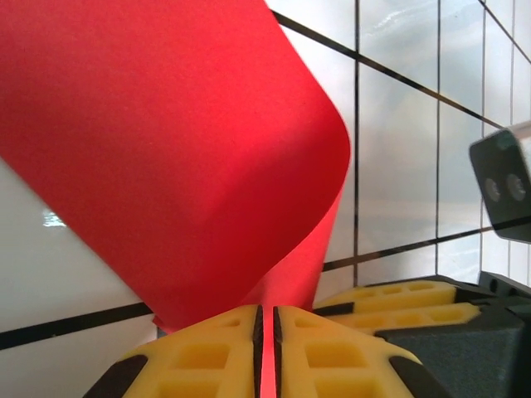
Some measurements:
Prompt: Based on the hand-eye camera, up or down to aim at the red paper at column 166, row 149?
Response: Up.

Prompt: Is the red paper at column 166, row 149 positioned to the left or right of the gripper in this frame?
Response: Left.

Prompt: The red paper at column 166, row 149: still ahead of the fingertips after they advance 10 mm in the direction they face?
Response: Yes.

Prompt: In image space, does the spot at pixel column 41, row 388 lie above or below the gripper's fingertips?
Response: Below.

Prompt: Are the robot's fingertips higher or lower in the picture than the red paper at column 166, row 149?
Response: Lower.

